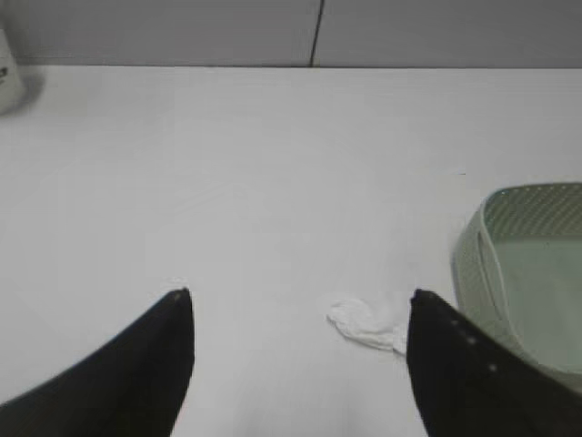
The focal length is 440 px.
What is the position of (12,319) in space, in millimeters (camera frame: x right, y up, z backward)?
(-235, -94, -376)

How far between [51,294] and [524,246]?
0.449 meters

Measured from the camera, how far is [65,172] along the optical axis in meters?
0.450

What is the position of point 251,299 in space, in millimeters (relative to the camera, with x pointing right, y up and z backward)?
(-38, -85, -405)

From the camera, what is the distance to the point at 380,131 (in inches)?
20.39

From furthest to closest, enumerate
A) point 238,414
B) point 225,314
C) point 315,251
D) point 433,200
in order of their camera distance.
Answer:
point 433,200 → point 315,251 → point 225,314 → point 238,414

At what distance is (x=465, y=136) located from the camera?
1.737ft

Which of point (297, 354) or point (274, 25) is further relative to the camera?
point (274, 25)

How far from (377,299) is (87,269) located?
0.871 ft

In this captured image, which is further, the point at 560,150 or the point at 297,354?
the point at 560,150

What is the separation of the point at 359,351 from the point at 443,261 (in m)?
0.129

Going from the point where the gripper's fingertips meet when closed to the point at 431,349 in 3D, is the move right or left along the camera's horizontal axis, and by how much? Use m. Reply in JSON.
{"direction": "right", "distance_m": 0.029}

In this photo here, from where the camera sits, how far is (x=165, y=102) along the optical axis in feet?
1.656

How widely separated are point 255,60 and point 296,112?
0.084 metres

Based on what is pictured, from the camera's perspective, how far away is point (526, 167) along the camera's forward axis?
0.518 m

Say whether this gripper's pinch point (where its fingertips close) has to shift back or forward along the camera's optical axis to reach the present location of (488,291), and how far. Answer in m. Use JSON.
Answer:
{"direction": "forward", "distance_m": 0.231}

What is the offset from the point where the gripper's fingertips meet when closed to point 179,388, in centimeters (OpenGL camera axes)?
(-2.9, -1.1, 1.3)

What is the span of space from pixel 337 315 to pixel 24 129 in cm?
37.2

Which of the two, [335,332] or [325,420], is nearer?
[325,420]

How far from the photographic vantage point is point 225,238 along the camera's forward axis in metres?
0.432

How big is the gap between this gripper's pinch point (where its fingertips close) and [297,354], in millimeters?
282

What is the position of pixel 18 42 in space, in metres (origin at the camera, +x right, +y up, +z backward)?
(-0.295, 0.175, -0.483)

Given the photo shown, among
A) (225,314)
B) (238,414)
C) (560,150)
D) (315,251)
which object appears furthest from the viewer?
(560,150)

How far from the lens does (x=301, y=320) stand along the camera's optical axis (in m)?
0.400

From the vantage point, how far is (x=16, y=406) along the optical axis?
6.8 centimetres

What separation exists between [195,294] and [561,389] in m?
0.356

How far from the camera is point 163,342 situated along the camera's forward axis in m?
0.095
